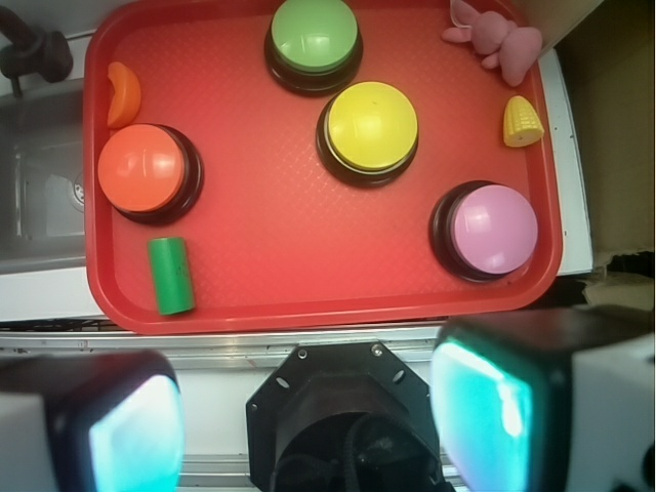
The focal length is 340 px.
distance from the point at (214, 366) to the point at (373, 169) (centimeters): 21.4
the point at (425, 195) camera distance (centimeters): 30.5
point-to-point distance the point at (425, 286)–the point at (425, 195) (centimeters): 8.2
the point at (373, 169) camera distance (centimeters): 27.8
